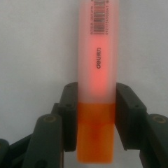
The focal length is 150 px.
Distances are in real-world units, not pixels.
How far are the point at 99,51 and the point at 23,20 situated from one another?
73 mm

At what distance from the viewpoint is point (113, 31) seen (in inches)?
3.07

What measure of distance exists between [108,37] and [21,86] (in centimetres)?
7.7

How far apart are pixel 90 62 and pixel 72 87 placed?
2.0 cm

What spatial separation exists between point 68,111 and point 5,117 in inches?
3.02

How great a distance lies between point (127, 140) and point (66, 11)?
100 mm

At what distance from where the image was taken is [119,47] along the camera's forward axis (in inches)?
4.76

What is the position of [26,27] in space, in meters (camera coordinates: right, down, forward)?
(-0.044, -0.044, 0.115)

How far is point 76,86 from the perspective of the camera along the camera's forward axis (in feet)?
0.297

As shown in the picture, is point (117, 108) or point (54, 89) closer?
point (117, 108)

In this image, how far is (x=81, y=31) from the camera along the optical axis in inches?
3.12

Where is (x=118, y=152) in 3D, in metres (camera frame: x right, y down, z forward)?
(0.029, 0.057, 0.126)

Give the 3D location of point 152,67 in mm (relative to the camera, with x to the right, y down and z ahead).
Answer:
(56, -13, 124)

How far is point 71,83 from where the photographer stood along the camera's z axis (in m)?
0.113

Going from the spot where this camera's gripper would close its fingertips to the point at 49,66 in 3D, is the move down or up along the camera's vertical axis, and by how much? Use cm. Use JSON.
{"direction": "up", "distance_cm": 2.0}

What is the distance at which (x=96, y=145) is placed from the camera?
0.081 m

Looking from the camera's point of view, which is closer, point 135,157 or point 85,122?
point 85,122

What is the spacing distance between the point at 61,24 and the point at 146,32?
0.067m

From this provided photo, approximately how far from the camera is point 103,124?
80mm

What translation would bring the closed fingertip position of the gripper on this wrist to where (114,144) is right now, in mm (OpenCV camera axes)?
(18, 44, 13)

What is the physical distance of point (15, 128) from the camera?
0.120 meters

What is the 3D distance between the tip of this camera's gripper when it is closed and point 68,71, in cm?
2.6

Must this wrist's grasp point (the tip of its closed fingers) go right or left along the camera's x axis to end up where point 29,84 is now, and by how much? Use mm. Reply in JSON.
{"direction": "left", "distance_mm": 50}

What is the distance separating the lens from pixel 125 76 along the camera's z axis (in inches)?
4.83

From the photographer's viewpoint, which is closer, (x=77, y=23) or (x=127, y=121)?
(x=127, y=121)
